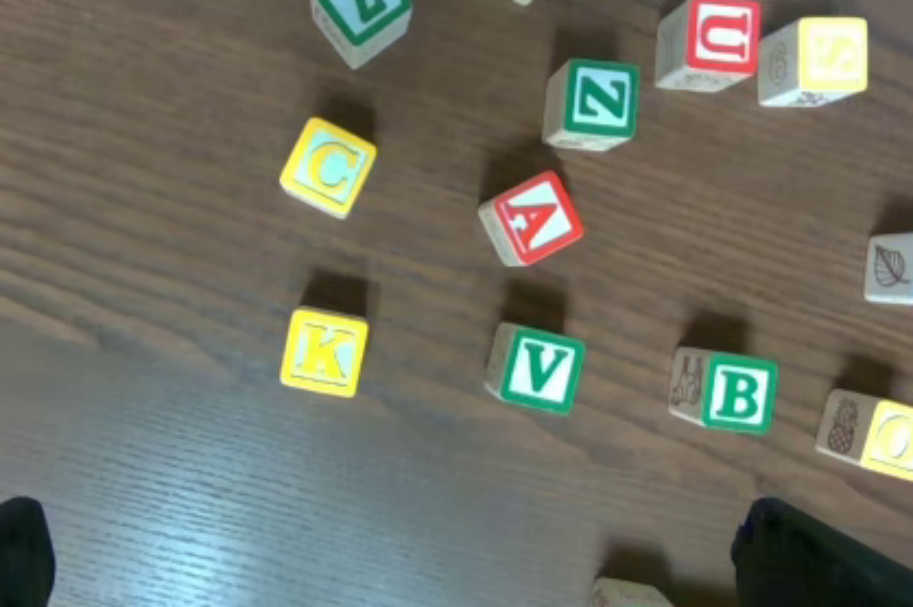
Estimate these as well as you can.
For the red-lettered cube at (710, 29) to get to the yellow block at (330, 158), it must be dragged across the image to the left.
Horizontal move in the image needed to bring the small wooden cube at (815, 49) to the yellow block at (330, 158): left.
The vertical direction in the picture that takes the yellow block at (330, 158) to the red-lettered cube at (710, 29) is up.
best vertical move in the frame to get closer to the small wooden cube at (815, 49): up
